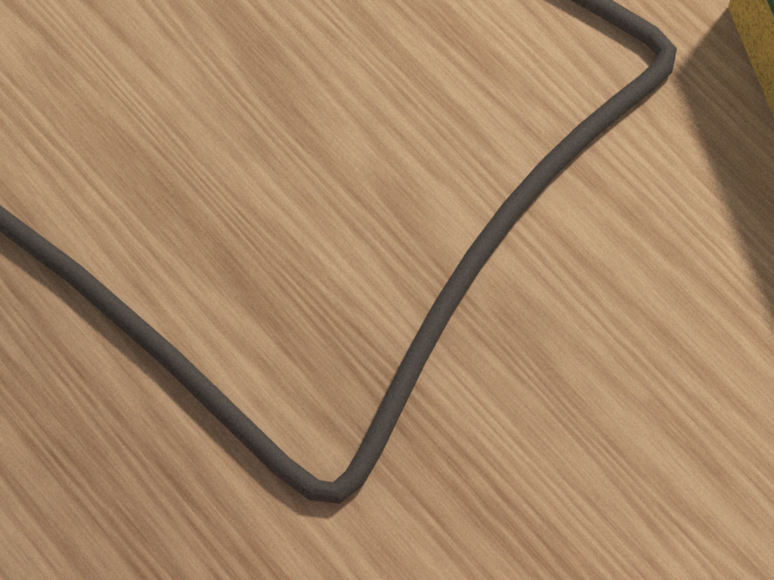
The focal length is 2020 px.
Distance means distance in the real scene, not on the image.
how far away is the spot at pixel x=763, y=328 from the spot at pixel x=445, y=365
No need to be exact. I get 0.09 meters.
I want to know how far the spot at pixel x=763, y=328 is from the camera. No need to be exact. Maybe 0.57 meters.
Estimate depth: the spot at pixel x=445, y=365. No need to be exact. Roughly 0.57 meters.
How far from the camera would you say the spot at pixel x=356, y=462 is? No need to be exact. Roughly 0.55 meters.
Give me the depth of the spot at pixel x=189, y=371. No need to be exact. Roughly 0.56 meters.
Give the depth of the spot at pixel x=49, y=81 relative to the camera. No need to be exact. Maybe 0.60 meters.
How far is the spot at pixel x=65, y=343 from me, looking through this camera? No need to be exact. 0.57 meters.
